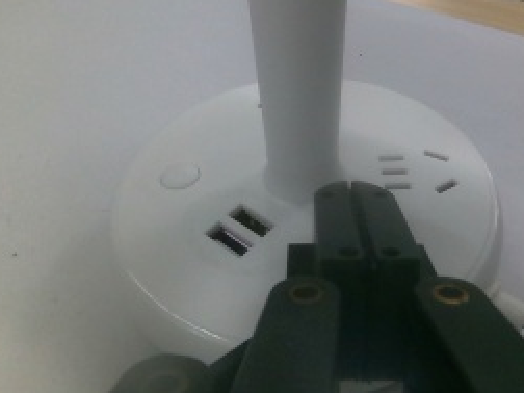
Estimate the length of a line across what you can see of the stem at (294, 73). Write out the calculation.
True size ≈ 2.0 cm
Opposite edges: (256, 73), (342, 73)
Apparent size = 342 - 256 = 86 px
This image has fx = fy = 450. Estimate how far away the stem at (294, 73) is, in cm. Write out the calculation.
Distance = focal length × true size / apparent size = 450 × 2.0 / 86 = 10.5 cm
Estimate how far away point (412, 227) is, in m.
0.121
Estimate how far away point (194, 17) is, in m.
0.285
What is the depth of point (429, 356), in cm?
6.4
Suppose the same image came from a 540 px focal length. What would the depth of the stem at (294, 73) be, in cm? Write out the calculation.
Distance = focal length × true size / apparent size = 540 × 2.0 / 86 = 12.6 cm
